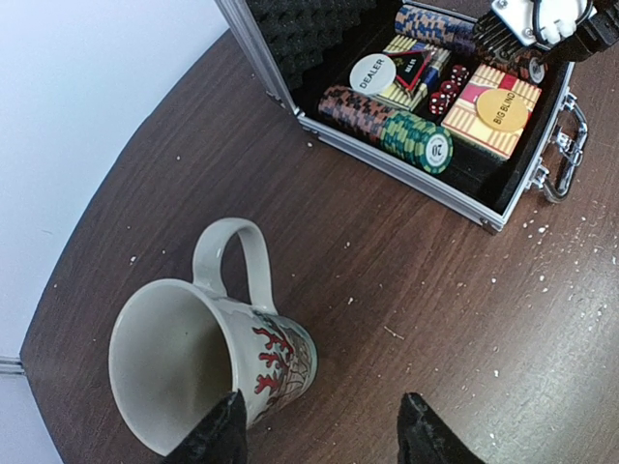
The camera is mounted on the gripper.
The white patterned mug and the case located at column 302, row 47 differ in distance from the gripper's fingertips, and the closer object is the white patterned mug.
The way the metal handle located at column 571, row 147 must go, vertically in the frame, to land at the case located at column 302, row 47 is up.
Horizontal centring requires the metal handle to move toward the left.
